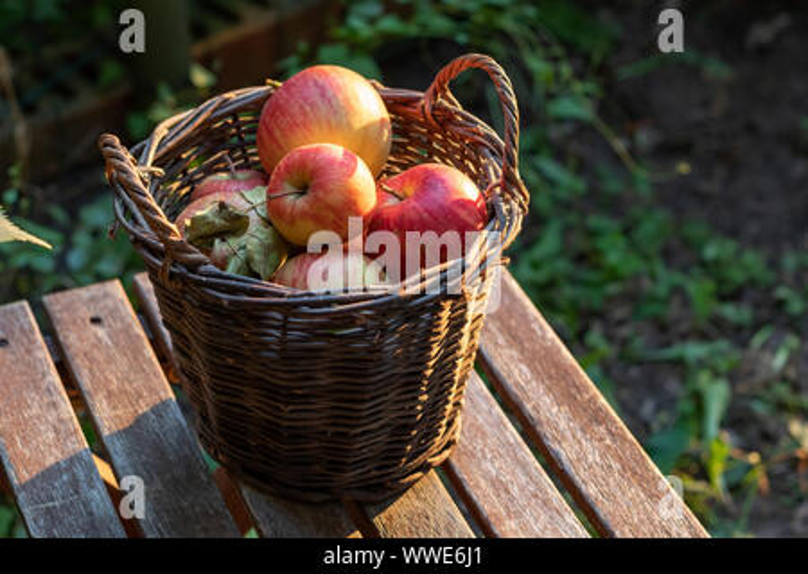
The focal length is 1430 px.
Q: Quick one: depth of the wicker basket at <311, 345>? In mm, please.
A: roughly 777 millimetres
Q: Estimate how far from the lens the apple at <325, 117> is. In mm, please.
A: roughly 890 millimetres
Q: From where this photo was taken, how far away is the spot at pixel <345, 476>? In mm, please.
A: roughly 866 millimetres
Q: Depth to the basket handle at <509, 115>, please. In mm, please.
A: roughly 833 millimetres
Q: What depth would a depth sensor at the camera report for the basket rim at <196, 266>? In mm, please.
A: roughly 779 millimetres
